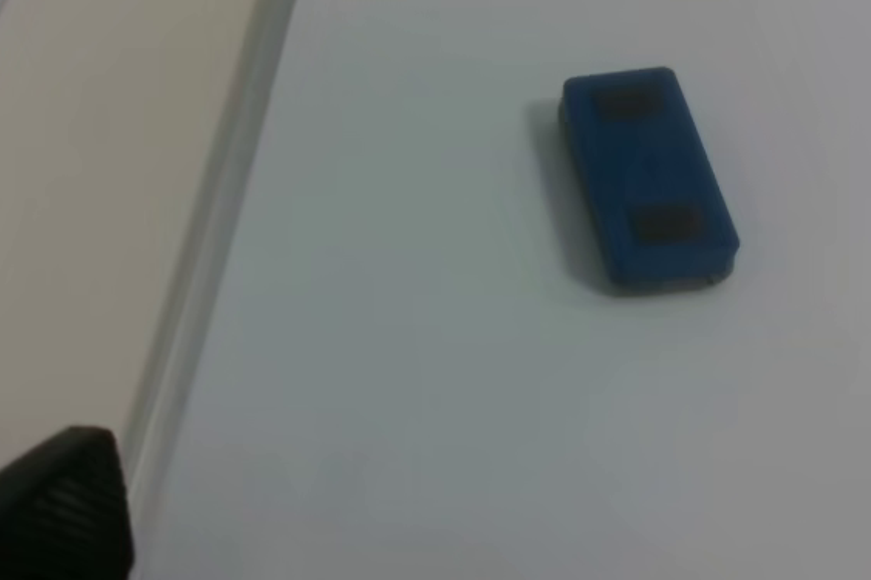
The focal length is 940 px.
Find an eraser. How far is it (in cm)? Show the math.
Position in the image: (650, 178)
Endpoints: (584, 199), (708, 159)
Span in pixels = √((708 - 584)² + (199 - 159)²) = 130 px
Physical span ≈ 5.9 cm
Distance from the camera = focal length · physical span / span in pixels = 940 · 5.9 / 130 = 42.7 cm
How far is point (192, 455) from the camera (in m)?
0.39
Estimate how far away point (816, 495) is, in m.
0.37
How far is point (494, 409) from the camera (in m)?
0.40
